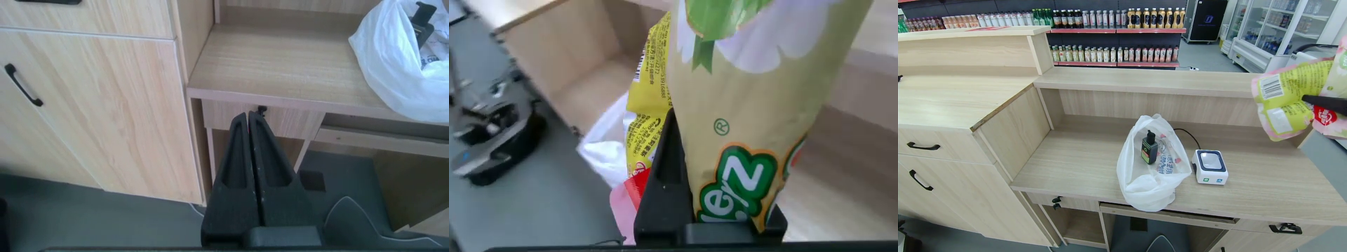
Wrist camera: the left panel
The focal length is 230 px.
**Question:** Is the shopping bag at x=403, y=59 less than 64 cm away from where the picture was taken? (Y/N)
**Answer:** Y

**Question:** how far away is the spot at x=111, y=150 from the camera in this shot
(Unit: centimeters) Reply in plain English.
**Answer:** From the viewpoint of this photo, the spot at x=111, y=150 is 73.4 cm away.

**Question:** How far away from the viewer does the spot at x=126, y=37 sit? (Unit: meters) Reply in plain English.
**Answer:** The depth of the spot at x=126, y=37 is 0.438 m.

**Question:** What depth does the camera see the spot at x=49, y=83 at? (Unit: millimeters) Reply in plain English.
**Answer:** The camera sees the spot at x=49, y=83 at a depth of 546 mm.

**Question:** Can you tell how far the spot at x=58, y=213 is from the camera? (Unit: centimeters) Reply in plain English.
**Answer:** In camera coordinates, the spot at x=58, y=213 has a depth of 96.6 cm.

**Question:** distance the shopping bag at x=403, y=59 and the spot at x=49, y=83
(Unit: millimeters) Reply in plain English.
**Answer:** The shopping bag at x=403, y=59 and the spot at x=49, y=83 are 768 mm apart.

